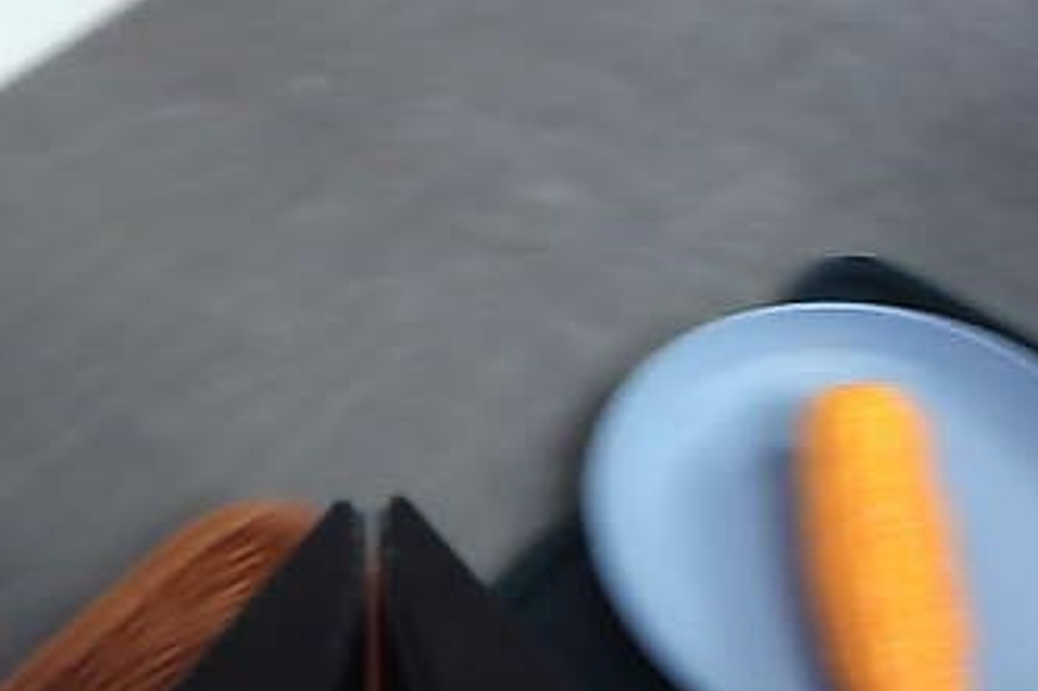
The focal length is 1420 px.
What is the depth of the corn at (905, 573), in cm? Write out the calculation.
Actual span ≈ 5.1 cm
Edges: (812, 592), (959, 563)
Span in pixels = √((959 - 812)² + (592 - 563)²) = 150 px
Depth = focal length · actual span / span in pixels = 1420 · 5.1 / 150 = 48.3 cm
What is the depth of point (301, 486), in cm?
57.7
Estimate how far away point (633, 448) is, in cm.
57.0
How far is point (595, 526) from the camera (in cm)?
55.1
